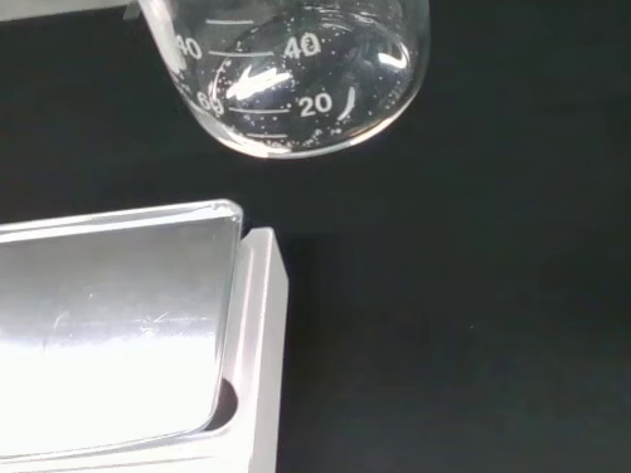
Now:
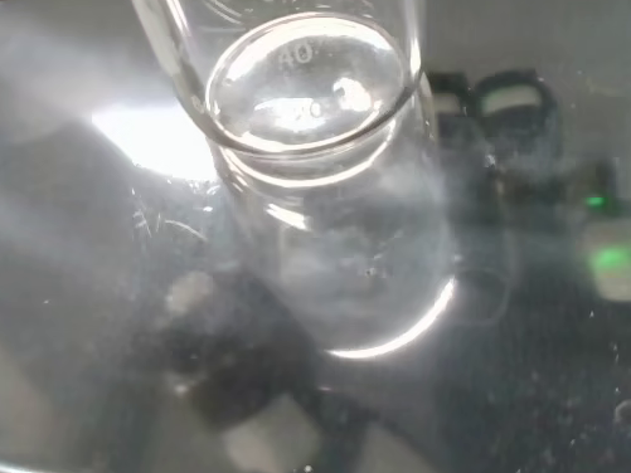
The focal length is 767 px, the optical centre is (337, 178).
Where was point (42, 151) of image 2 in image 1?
out of view
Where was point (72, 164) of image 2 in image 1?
out of view
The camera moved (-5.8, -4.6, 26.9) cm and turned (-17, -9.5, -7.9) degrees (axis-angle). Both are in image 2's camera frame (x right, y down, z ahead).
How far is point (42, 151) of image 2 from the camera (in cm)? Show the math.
Same point in image 1: out of view, so can't triangulate
Estimated depth: about 16.0 cm
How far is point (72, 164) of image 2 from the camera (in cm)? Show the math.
Same point in image 1: out of view, so can't triangulate
Estimated depth: about 15.7 cm
